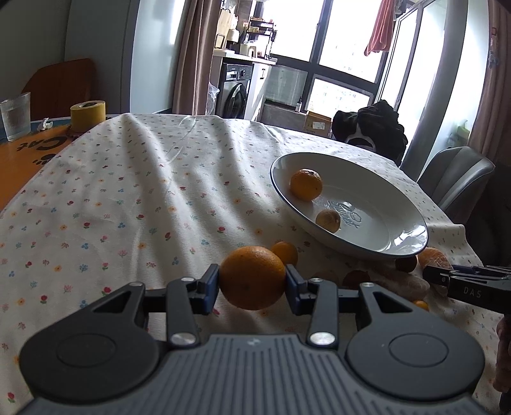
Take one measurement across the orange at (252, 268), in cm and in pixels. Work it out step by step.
Actual span ≈ 3.7 cm
Edges: (252, 245), (252, 310)
Span in the image = 310 - 245 = 65 px
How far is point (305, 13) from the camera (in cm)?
202.2
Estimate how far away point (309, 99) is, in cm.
261.9
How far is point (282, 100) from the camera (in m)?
2.77
